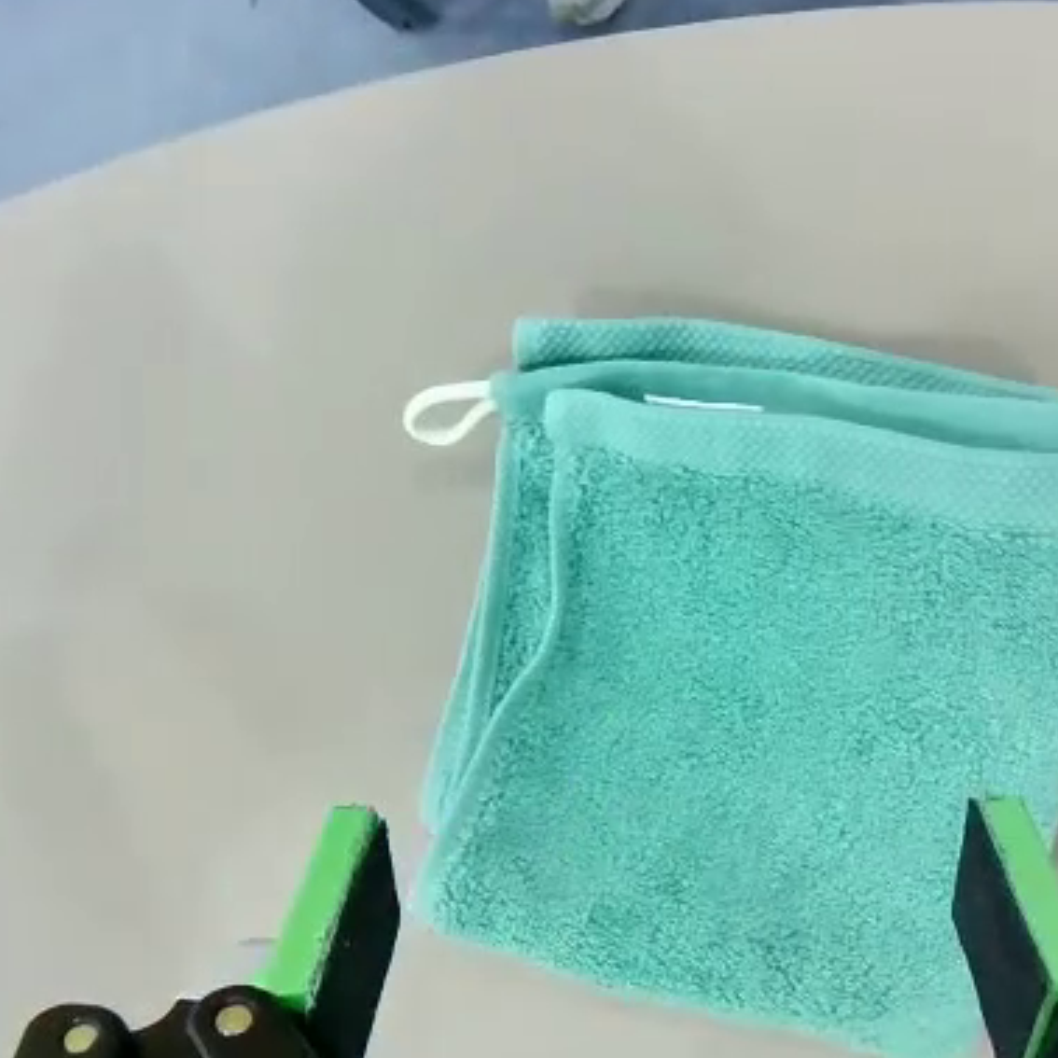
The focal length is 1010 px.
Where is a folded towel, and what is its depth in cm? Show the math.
Pixel: (782, 670)
Endpoints: (699, 1006), (837, 345)
Size in pixels = √((837 - 699)² + (1006 - 345)²) = 675 px
True size ≈ 17.8 cm
Depth = focal length · true size / size in pixels = 1010 · 17.8 / 675 = 26.6 cm
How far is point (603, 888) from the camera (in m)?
0.254
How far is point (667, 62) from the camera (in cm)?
29.3
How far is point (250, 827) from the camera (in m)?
0.366
